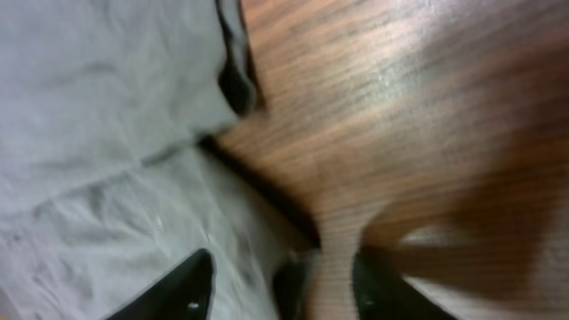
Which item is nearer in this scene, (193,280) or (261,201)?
(193,280)

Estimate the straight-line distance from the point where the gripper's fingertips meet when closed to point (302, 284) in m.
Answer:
0.025

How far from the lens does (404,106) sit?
7.8cm

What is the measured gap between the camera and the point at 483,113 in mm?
69

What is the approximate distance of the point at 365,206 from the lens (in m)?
0.092

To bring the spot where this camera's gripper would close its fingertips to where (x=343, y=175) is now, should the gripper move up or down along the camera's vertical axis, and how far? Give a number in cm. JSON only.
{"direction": "up", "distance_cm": 2.9}

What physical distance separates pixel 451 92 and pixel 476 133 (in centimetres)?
1.2

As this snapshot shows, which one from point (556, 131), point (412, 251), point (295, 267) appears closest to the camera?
point (556, 131)

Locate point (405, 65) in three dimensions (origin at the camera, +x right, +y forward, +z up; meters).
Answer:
(0.032, 0.075, 0.024)

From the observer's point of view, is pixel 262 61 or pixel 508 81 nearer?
pixel 508 81

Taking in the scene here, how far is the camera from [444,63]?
0.230ft

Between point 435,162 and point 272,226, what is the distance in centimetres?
6.0

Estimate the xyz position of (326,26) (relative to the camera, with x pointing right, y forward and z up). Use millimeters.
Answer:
(13, 82, 38)

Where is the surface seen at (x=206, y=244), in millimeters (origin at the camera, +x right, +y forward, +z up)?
(-34, 131, -39)

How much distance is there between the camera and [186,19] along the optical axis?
0.328ft

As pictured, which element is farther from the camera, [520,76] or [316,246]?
[316,246]

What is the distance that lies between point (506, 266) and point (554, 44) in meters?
0.056

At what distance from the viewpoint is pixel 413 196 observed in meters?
0.084

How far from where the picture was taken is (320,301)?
0.114m

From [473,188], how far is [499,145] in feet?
0.042

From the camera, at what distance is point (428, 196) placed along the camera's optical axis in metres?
0.082

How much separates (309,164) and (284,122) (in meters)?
0.017

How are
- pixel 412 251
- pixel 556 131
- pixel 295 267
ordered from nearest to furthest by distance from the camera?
1. pixel 556 131
2. pixel 412 251
3. pixel 295 267

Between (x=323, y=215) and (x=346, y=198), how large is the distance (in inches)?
0.46

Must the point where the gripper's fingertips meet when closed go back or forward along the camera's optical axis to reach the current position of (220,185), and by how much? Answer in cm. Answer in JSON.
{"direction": "forward", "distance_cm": 2.1}

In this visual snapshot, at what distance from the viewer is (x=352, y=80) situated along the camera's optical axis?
0.083 m

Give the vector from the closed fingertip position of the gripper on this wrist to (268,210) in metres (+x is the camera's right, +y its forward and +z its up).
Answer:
(-0.005, 0.015, 0.015)
